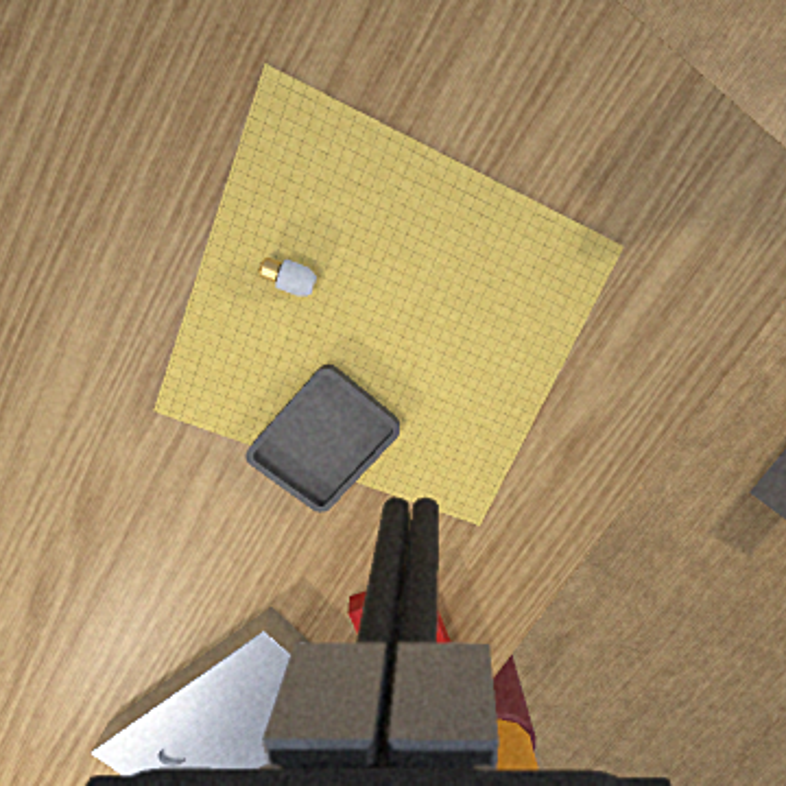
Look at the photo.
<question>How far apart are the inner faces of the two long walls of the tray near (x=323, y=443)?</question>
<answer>approximately 6.9cm</answer>
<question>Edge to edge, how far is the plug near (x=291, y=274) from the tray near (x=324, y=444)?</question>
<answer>approximately 5.4cm</answer>
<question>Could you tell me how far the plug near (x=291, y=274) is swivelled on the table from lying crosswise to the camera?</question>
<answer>approximately 21°</answer>
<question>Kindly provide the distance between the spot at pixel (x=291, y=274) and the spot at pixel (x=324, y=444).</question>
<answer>approximately 13.4cm</answer>
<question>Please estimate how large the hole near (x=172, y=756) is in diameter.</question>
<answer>approximately 2.3cm</answer>
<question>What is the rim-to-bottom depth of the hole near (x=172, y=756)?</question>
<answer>approximately 0.4cm</answer>
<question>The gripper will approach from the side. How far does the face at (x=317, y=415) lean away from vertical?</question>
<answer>approximately 90°</answer>
